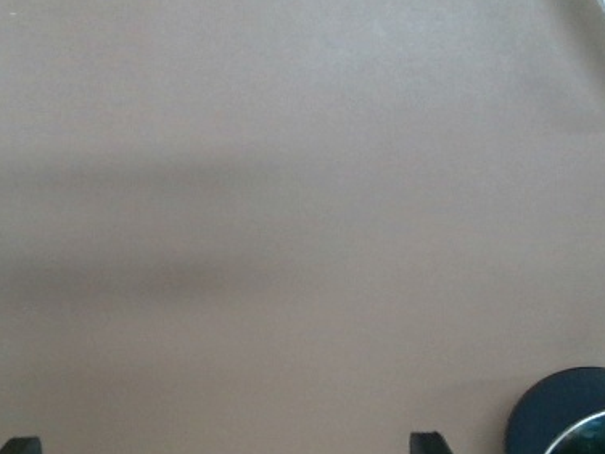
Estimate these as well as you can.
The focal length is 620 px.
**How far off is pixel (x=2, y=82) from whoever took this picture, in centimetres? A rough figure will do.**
Its depth is about 55 centimetres.

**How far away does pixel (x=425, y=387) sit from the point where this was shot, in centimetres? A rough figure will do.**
Its depth is about 63 centimetres.

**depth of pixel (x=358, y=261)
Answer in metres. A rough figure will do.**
Roughly 0.60 metres.

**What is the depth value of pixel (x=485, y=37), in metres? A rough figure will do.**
That's 0.55 metres.

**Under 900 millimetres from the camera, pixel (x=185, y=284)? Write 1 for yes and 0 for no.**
1

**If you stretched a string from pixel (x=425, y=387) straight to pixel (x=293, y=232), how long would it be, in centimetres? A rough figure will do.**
I'd say 21 centimetres.

